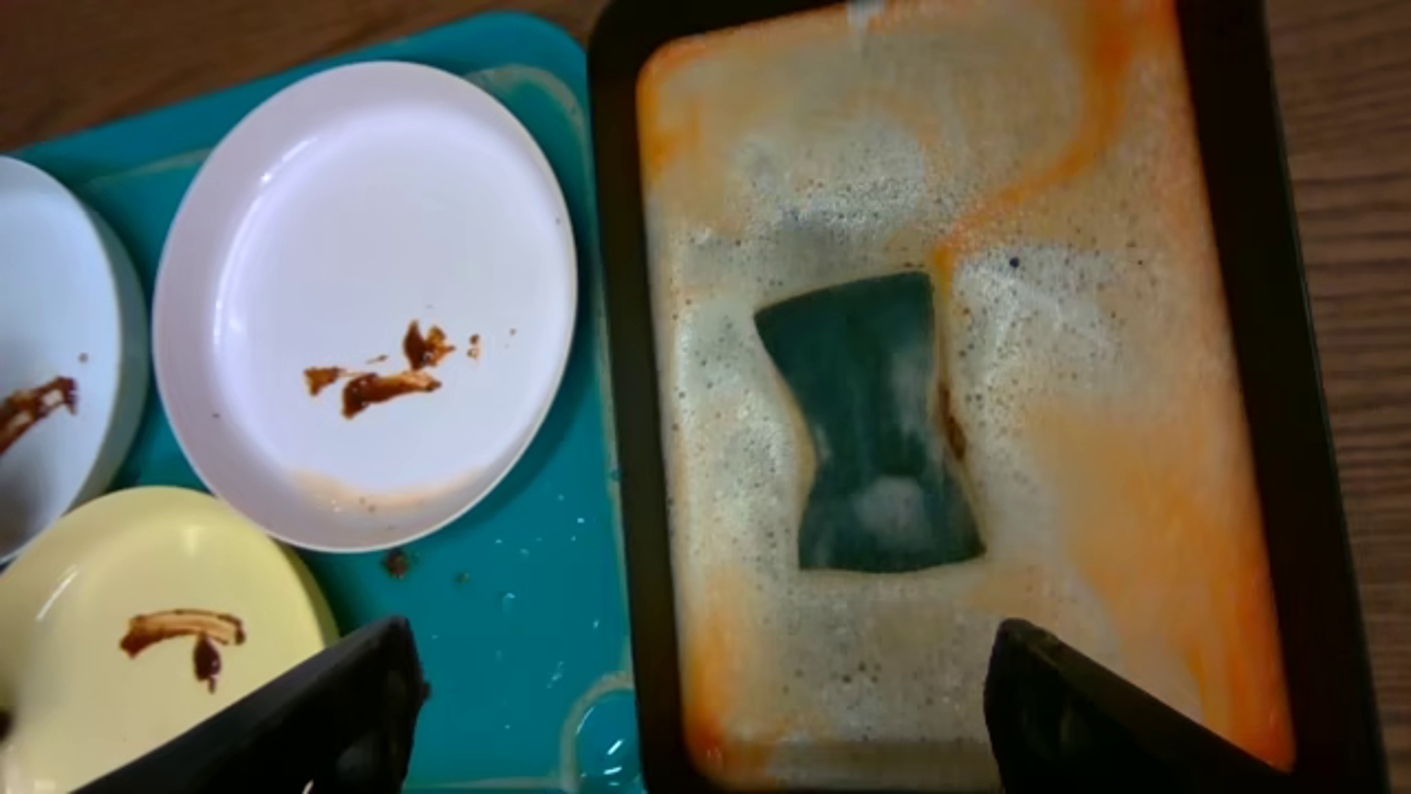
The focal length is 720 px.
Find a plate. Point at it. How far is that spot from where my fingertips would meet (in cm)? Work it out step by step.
Where the fingertips would meet: pixel (697, 657), depth ≈ 9.5 cm
Plate: pixel (369, 239), depth ≈ 29.0 cm
Forward = object depth - fingertip depth = 29.0 - 9.5 = 19.5 cm
Right of the fingertips ≈ -13.4 cm
Down from the fingertips ≈ -9.8 cm
Straight-line distance = √(forward² + right² + down²) = √(19.5² + (-13.4)² + (-9.8)²) = 25.6 cm
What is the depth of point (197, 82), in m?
0.320
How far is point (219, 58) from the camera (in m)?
0.318
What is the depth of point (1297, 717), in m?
0.198
